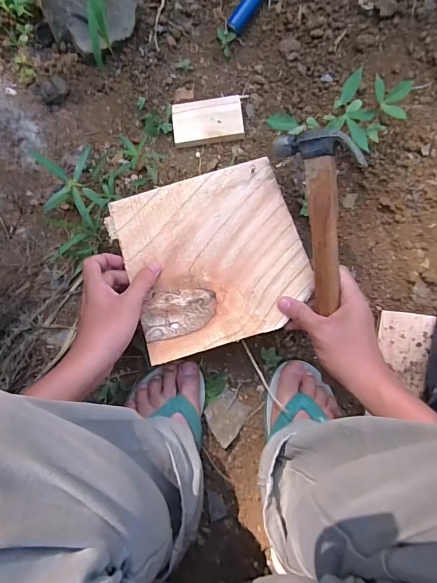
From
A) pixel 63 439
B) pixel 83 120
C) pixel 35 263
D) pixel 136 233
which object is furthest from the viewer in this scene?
pixel 83 120

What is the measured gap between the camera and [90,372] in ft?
1.328

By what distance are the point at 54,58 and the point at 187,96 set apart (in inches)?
8.52

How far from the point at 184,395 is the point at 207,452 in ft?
0.279

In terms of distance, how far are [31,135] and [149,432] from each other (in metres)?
0.459

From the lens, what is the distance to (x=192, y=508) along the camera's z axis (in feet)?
1.285

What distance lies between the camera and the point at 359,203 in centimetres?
53.7

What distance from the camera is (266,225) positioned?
18.77 inches

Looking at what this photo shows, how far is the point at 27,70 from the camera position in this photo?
0.573m

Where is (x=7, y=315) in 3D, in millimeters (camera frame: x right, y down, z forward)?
(-269, 30, 511)

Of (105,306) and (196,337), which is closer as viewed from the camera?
(105,306)

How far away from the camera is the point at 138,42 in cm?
60.8

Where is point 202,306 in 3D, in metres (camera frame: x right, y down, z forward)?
(-0.019, 0.016, 0.476)

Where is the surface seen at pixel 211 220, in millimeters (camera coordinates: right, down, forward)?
(-9, -85, 474)

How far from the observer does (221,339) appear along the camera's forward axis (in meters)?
0.474

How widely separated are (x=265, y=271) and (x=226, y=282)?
0.160ft

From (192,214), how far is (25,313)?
255mm

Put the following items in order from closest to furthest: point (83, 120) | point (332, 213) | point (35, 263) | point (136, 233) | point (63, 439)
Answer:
point (63, 439) → point (332, 213) → point (136, 233) → point (35, 263) → point (83, 120)

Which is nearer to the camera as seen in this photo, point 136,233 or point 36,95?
point 136,233

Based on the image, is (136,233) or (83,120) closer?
(136,233)

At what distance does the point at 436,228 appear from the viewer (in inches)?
20.88

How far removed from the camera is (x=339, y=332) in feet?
1.389

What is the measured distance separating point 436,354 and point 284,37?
0.490 m
